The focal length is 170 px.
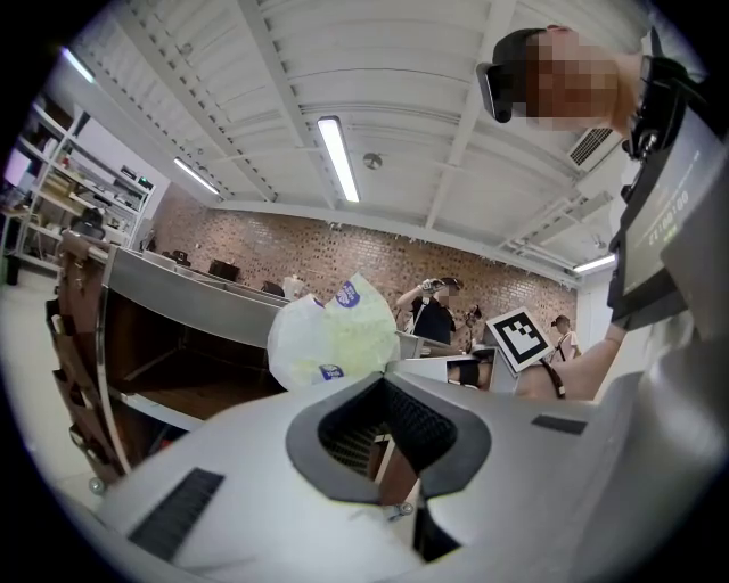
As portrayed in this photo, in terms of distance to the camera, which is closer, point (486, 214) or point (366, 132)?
point (366, 132)

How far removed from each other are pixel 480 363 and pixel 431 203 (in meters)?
2.519

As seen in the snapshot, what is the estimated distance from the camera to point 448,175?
58.98 inches

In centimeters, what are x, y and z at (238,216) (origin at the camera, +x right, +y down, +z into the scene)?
(-255.5, -140.0, 270.8)

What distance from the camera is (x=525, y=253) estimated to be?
2180mm

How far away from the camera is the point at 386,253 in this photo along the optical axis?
250.3 cm

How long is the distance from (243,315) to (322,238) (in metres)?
2.508

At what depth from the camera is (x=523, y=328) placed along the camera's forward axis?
0.494 feet

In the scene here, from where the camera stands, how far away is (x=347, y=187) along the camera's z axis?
180.6 centimetres

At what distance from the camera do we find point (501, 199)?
1648 mm

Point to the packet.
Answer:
(336,336)

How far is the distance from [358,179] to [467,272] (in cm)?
207.3

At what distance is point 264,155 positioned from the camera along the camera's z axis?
5.969 feet

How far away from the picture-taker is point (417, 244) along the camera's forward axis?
2.520m

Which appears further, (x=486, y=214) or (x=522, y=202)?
(x=486, y=214)

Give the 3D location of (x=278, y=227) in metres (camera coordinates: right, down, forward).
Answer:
(-1.563, -1.052, 2.622)

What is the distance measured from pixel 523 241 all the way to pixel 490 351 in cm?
281.4

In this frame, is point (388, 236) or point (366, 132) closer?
point (366, 132)
